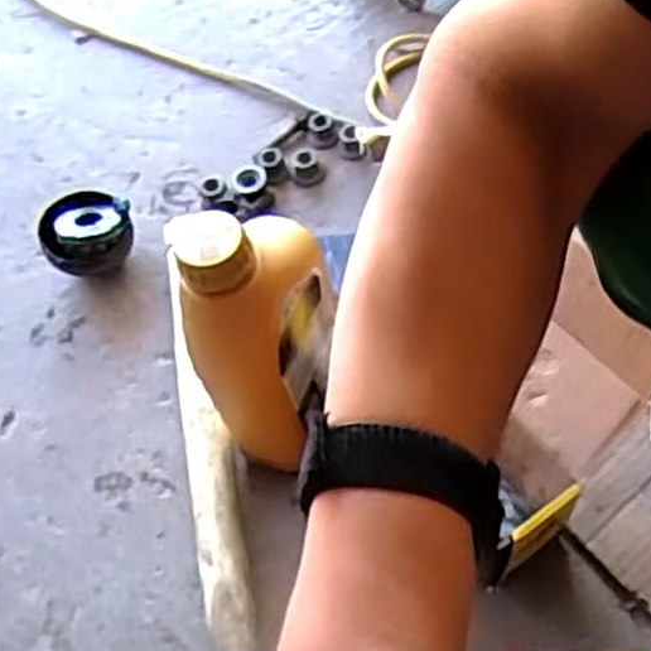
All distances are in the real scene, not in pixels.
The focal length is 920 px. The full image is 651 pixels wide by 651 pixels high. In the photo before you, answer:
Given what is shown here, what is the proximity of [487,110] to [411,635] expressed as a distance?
176 mm

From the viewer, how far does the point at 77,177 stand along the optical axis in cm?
87.0

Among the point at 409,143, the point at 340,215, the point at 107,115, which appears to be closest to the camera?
the point at 409,143

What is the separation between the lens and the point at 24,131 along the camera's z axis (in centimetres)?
90.5

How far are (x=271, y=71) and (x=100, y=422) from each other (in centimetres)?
37.3

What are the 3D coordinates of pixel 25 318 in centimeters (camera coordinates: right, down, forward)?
(-23.4, -0.8, 79.3)

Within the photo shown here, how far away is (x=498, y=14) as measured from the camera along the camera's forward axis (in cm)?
31.3

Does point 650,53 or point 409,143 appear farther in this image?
point 409,143

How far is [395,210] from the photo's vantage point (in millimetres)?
330

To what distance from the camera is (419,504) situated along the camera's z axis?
0.306 meters

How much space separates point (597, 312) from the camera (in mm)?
589

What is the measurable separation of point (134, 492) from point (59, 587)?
0.075 metres

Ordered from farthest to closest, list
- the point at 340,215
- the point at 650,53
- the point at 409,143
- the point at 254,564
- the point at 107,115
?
the point at 107,115 > the point at 340,215 > the point at 254,564 > the point at 409,143 > the point at 650,53

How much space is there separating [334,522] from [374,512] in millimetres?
15

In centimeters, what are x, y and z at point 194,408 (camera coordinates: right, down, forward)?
(-8.9, 5.7, 69.3)

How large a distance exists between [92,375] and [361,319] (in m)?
0.470

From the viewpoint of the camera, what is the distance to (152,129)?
888 millimetres

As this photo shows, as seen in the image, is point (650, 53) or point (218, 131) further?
point (218, 131)

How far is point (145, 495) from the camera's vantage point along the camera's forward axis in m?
0.703

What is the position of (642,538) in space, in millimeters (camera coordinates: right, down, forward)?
(215, 144, 611)

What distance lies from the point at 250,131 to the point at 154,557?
388 millimetres

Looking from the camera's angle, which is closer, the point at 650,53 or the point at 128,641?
the point at 650,53

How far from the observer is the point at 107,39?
0.955m
